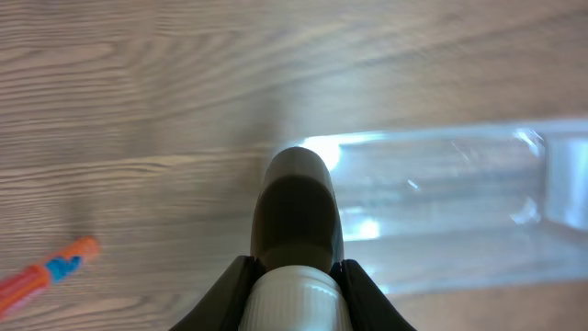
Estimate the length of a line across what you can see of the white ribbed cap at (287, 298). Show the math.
Physical span ~ 2.4 cm
Edges: (248, 298), (343, 298)
Apparent span = 343 - 248 = 95 px
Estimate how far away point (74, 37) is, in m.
0.31
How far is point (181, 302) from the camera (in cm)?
34.6
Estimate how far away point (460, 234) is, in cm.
34.9
